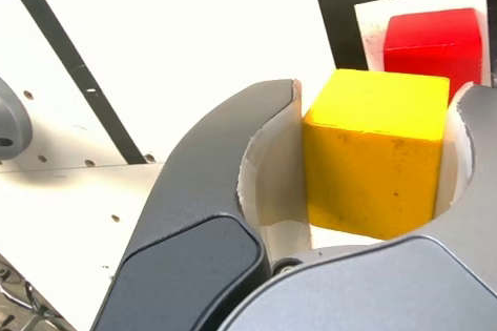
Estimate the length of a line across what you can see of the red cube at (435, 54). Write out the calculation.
True span ≈ 3.9 cm
Opposite edges: (384, 54), (481, 54)
Apparent span = 481 - 384 = 97 px
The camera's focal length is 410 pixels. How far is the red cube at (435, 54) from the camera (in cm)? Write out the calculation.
Depth = focal length * true span / apparent span = 410 * 3.9 / 97 = 16.5 cm
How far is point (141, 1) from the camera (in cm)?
23.7
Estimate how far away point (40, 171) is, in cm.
36.6
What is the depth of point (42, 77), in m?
0.295
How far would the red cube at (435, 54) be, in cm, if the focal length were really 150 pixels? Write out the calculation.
Depth = focal length * true span / apparent span = 150 * 3.9 / 97 = 6.0 cm
